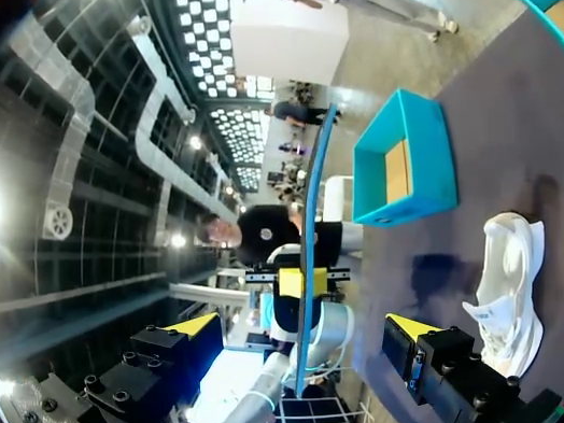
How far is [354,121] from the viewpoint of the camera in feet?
11.754

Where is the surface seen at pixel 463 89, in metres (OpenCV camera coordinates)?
(0.427, -0.320, 0.362)

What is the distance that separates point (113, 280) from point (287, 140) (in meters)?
6.746

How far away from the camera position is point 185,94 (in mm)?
6090

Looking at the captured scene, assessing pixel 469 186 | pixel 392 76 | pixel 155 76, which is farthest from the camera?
pixel 155 76

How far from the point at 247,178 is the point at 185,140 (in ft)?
8.396

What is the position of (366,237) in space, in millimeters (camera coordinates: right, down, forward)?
(372, 110, 946)

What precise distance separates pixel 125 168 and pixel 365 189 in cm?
568.4

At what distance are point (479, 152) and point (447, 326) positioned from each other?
1.316 feet

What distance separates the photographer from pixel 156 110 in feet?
16.299

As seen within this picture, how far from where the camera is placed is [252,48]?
15.483ft

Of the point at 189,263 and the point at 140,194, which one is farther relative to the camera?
the point at 189,263

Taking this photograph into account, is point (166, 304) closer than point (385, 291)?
No

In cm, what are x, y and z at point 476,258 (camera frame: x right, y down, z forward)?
(39.0, 8.5, 32.5)

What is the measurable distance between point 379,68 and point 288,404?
4.914 m

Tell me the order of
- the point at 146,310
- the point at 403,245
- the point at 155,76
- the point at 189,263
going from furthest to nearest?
the point at 189,263, the point at 146,310, the point at 155,76, the point at 403,245

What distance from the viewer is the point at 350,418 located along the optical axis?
1912mm

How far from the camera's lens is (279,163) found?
7.518m

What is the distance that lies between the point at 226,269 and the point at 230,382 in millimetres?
5678

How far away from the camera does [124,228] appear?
15.366 ft

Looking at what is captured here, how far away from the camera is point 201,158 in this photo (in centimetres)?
772.8

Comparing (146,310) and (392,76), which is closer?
(392,76)

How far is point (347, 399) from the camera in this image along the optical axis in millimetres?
2296
